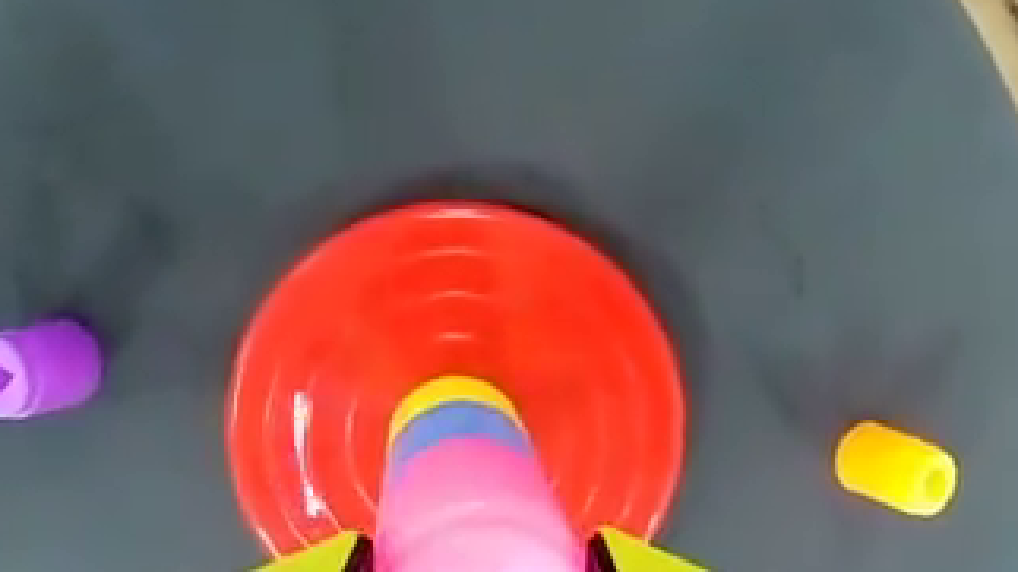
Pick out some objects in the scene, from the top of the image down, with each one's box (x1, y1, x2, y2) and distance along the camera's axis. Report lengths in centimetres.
1. red plate: [224, 202, 686, 556]; 22.6 cm
2. yellow cup: [835, 420, 958, 518]; 22.7 cm

